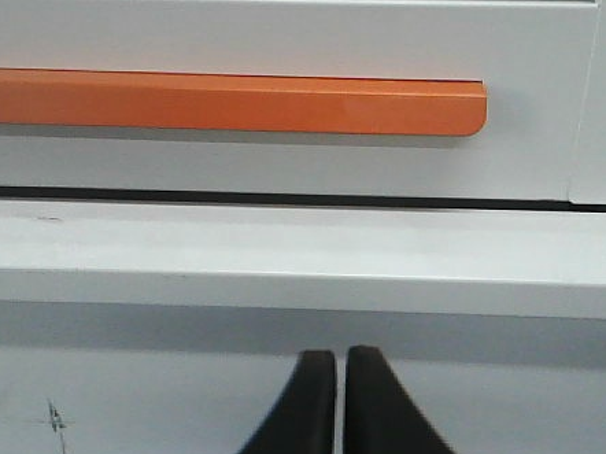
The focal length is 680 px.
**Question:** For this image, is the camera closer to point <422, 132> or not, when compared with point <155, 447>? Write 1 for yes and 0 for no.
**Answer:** 1

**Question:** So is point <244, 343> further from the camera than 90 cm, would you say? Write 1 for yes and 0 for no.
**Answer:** 0

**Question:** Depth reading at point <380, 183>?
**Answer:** About 36.6 cm from the camera.

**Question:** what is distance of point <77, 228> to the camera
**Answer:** Roughly 35.3 cm from the viewpoint.

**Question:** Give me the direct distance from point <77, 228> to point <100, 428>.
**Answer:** About 11.6 cm apart.

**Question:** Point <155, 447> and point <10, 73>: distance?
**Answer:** Looks like 21.4 cm.

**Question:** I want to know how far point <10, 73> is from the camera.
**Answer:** 34.3 cm from the camera.

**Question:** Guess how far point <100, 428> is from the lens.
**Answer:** About 38.4 cm.

